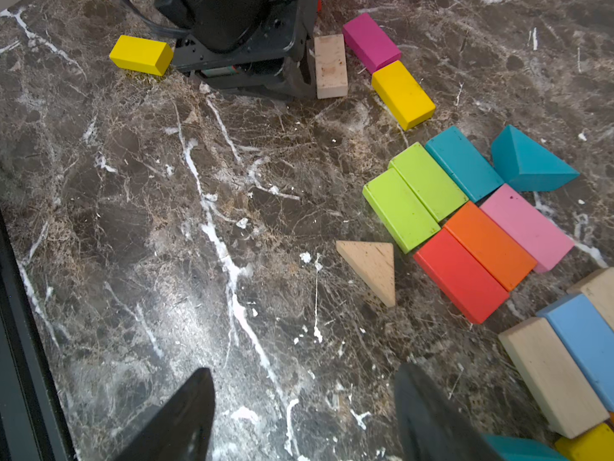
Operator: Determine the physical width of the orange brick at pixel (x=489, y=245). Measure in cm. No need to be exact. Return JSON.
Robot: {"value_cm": 3}
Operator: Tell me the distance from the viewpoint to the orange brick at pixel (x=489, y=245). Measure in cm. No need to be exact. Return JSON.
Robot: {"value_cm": 21}
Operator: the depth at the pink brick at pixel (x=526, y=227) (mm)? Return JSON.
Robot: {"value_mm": 208}
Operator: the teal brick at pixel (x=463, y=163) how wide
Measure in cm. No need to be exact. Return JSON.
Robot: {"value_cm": 3}
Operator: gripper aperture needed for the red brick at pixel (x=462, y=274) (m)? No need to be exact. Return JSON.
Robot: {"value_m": 0.03}
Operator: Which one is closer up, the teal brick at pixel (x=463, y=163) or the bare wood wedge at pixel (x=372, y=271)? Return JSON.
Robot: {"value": "bare wood wedge"}
